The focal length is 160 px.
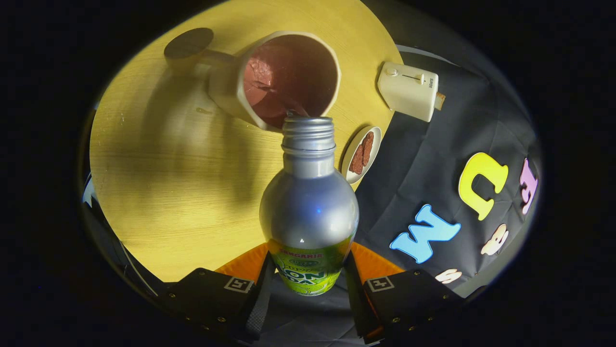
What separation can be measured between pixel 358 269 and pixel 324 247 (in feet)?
0.127

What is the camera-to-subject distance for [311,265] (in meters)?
0.088

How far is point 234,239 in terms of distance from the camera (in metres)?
0.276

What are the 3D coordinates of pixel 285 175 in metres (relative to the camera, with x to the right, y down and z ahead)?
(-0.014, -0.003, 0.084)

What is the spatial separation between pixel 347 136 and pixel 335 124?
64mm

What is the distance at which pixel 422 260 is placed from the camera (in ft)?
1.846

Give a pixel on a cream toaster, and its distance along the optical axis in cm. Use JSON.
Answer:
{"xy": [408, 90], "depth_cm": 27.4}

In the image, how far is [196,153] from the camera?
0.516 feet

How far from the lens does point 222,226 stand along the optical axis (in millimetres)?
240

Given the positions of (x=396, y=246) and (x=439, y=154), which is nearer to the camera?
(x=439, y=154)

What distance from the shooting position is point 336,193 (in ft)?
0.266

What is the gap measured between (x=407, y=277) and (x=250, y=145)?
0.792 ft

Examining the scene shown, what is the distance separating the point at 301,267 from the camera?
9.0cm

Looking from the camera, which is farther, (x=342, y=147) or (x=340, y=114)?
(x=342, y=147)

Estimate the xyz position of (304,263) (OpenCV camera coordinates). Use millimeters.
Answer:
(-5, 60, 87)

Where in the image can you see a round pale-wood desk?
(159, 193)

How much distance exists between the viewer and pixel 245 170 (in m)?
0.226

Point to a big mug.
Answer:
(283, 77)

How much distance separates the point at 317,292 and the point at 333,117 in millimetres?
336

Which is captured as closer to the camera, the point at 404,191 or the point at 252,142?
the point at 252,142
